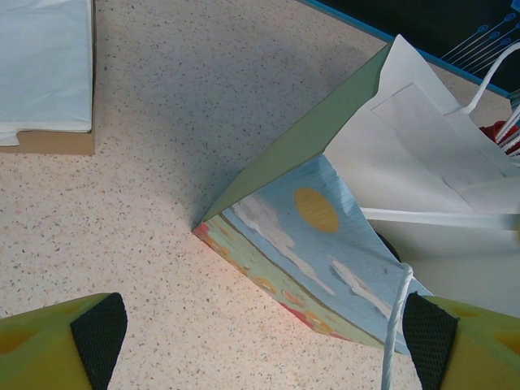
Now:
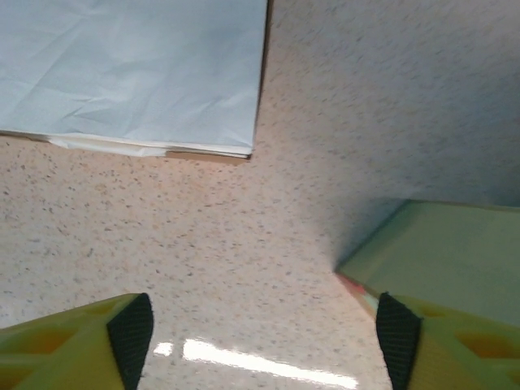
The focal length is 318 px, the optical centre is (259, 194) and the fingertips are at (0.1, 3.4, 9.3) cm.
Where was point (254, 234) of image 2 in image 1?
[115, 209]
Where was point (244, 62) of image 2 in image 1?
[76, 67]
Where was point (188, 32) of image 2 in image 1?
[28, 47]
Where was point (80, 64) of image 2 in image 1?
out of view
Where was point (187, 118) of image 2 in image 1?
[31, 105]
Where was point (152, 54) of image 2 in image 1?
out of view
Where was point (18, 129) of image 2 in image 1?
out of view
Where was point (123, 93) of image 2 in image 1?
out of view
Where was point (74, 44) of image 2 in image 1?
out of view
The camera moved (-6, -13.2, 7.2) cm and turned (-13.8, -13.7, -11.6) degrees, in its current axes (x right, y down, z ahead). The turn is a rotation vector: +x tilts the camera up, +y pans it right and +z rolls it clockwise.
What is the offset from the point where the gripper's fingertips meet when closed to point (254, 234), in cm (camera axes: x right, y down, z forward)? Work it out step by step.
Same point in image 1: (115, 209)
Lens distortion: small
Corrected for the turn = (115, 209) rotated by (13.8, 13.7, 11.6) degrees = (204, 113)
Shift in y = 113 − 234 = -121 px
Pixels from centre = 113 − 194 = -81 px
Depth = (focal length × move down − pixels from centre × move ahead) ÷ shift = (318 × (-13.2) − (-81) × 7.2) ÷ (-121) = (-4197.6 − (-583.2)) ÷ (-121) = -3614.4 ÷ (-121) = 29.9 cm
Right of the camera = (x − centre x) × depth ÷ focal length = (254 − 259) × 29.9 ÷ 318 = -0.5 cm
Down from the camera = (y − centre y) × depth ÷ focal length = (234 − 194) × 29.9 ÷ 318 = 3.8 cm
Offset = (right, down, depth) − fingertips = (-0.5, 3.8, 29.9) − (0.1, 3.4, 9.3) = (-0.6, 0.4, 20.6) cm
If I closed now, would that point be between the fingertips? no
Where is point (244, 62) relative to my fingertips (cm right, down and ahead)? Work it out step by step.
Same point in image 1: (76, 67)
Lens distortion: small
Corrected for the turn = (76, 67) rotated by (13.8, 13.7, 11.6) degrees = (185, -45)
Shift in y = -45 − 62 = -107 px
Pixels from centre = -45 − 194 = -239 px
Depth = (focal length × move down − pixels from centre × move ahead) ÷ shift = (318 × (-13.2) − (-239) × 7.2) ÷ (-107) = (-4197.6 − (-1720.8)) ÷ (-107) = -2476.8 ÷ (-107) = 23.1 cm
Right of the camera = (x − centre x) × depth ÷ focal length = (244 − 259) × 23.1 ÷ 318 = -1.1 cm
Down from the camera = (y − centre y) × depth ÷ focal length = (62 − 194) × 23.1 ÷ 318 = -9.6 cm
Offset = (right, down, depth) − fingertips = (-1.1, -9.6, 23.1) − (0.1, 3.4, 9.3) = (-1.2, -13.0, 13.8) cm
If I closed now, would that point be between the fingertips? no
